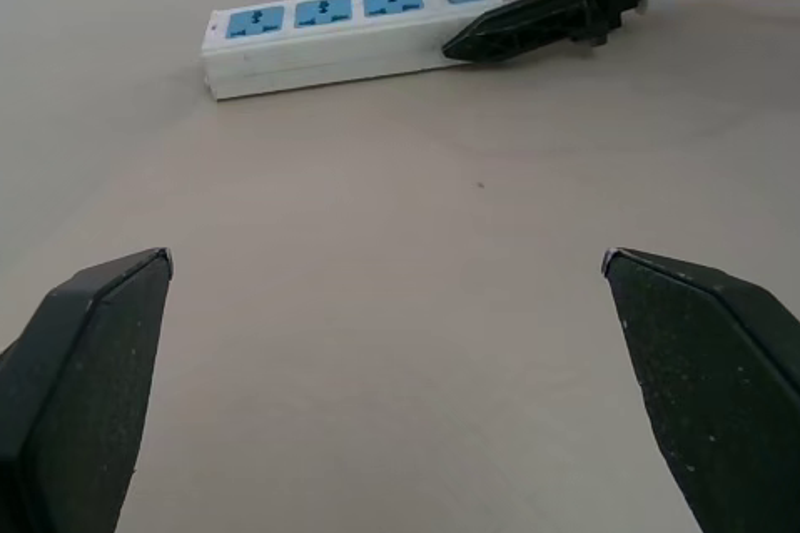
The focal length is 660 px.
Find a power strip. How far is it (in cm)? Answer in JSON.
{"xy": [388, 29], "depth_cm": 37.1}
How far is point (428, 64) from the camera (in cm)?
38.7
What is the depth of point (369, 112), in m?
0.372
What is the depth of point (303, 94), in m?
0.397
